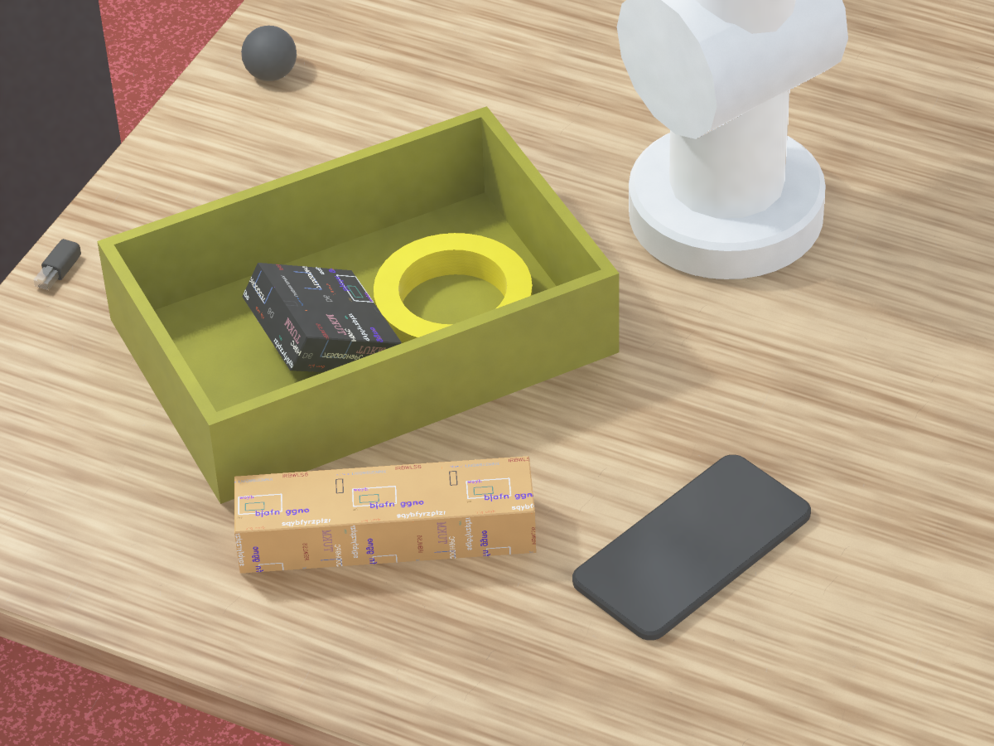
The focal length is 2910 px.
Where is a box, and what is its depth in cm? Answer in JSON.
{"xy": [384, 514], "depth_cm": 186.2}
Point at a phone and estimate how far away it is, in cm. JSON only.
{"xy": [691, 546], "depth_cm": 187.7}
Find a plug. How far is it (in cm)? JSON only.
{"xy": [57, 264], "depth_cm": 207.9}
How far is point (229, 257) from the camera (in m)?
2.06
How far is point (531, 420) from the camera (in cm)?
197.3
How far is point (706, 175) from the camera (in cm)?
203.6
